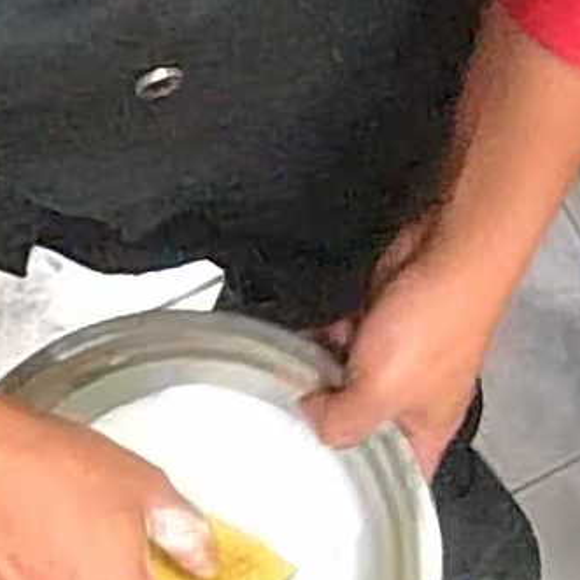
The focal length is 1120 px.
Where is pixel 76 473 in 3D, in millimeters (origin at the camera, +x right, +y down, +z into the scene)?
(-87, 76, 471)

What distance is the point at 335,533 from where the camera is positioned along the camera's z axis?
58.1 cm

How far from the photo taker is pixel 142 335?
53.1cm

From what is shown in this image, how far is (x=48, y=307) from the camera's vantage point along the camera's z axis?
138.5cm

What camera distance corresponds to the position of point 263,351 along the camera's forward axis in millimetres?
527

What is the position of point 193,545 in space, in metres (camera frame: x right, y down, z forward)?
(-0.042, 0.112, 0.495)

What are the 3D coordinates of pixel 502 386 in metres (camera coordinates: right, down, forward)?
(0.294, 0.134, 1.538)

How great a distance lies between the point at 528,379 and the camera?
151.5cm

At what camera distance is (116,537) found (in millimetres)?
469

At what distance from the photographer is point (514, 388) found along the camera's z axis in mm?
1531

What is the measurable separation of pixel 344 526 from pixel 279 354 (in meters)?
0.111

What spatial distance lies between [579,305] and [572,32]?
1.101 m

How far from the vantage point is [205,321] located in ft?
1.739

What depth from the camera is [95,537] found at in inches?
18.24
